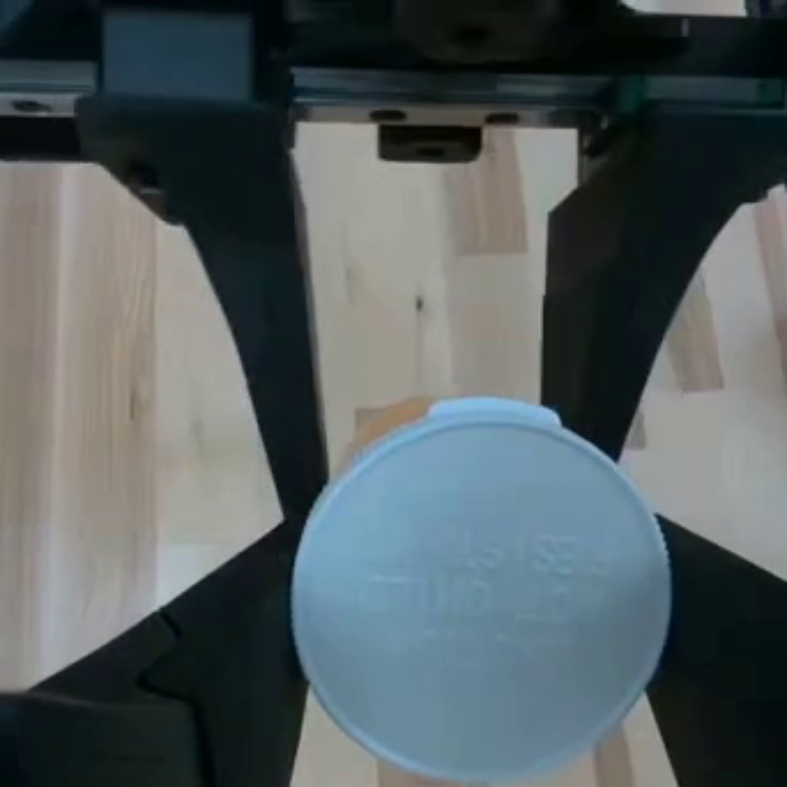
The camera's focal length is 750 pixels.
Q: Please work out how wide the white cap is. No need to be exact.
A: 44 mm.
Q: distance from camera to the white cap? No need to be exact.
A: 87 mm.
